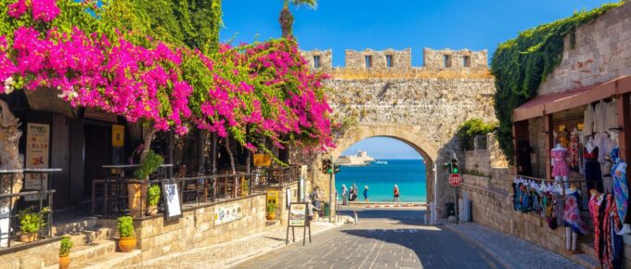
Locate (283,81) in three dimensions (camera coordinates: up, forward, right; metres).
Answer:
(2.02, 18.22, -1.21)

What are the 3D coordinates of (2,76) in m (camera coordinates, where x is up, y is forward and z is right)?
(0.78, 6.45, -4.19)

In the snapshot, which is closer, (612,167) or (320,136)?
(612,167)

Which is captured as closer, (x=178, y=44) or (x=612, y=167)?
(x=612, y=167)

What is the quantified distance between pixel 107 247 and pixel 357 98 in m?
18.3

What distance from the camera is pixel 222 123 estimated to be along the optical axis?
1173 cm

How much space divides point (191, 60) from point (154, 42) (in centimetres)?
87

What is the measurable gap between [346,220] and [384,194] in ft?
155

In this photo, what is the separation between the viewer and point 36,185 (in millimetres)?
10398

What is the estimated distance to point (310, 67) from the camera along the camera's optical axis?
2484 cm

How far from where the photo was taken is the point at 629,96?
26.6ft

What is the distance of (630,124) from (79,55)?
8.85 meters

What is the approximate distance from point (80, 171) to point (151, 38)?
4.50 metres

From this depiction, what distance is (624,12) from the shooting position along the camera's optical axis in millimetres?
10078

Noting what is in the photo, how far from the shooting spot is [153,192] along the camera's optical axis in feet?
31.5

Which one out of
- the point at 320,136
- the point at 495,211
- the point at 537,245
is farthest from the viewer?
the point at 320,136

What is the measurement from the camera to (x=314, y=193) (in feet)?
80.0

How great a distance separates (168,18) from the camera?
14117mm

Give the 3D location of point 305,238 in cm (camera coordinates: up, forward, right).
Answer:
(-301, 1392, -28)

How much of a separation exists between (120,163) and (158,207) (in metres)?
4.63

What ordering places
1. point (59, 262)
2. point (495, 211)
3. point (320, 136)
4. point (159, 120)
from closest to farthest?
1. point (59, 262)
2. point (159, 120)
3. point (495, 211)
4. point (320, 136)

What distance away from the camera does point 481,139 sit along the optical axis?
72.3ft

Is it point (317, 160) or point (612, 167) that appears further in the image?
point (317, 160)
